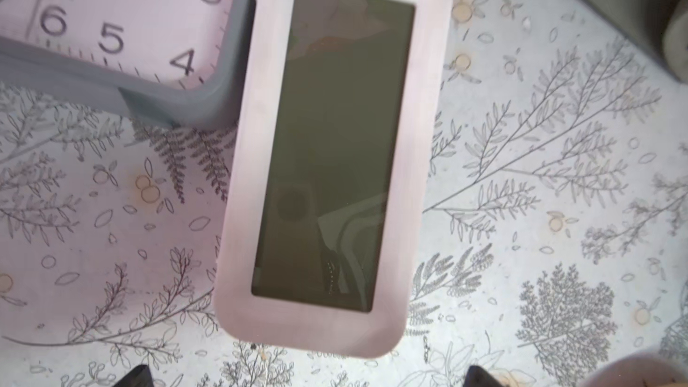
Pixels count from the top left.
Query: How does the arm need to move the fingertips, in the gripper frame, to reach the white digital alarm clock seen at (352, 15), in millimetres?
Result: 14 right / 92 up / 64 forward
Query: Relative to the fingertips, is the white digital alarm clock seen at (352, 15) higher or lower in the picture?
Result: higher
